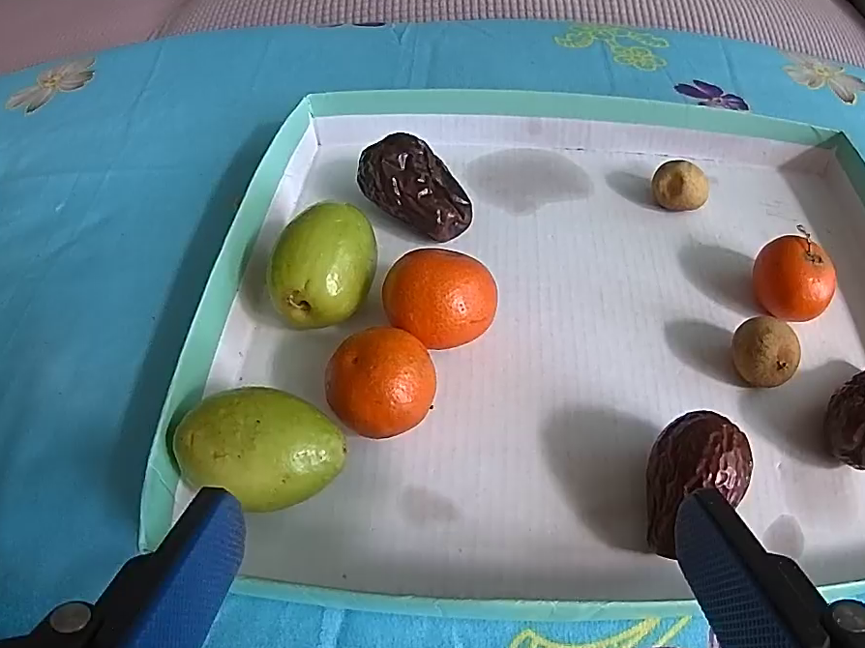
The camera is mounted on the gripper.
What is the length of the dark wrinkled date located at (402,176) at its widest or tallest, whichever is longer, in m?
About 0.054 metres.
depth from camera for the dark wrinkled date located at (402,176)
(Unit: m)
Around 0.239 metres.
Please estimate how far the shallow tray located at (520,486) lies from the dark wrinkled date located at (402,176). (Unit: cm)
Somewhere around 13.3 centimetres.
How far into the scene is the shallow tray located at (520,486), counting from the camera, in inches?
Roughly 7.3 inches from the viewpoint.
